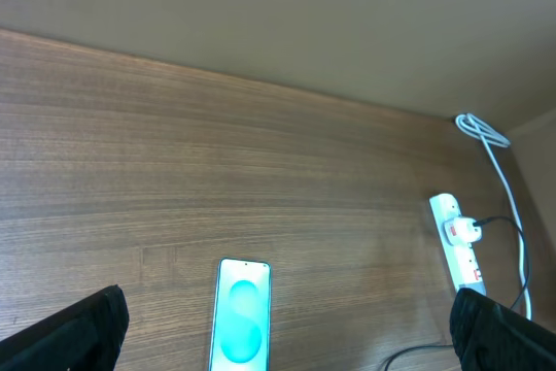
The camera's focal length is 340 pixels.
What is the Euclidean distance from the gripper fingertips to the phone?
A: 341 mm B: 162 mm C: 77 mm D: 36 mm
A: 341 mm
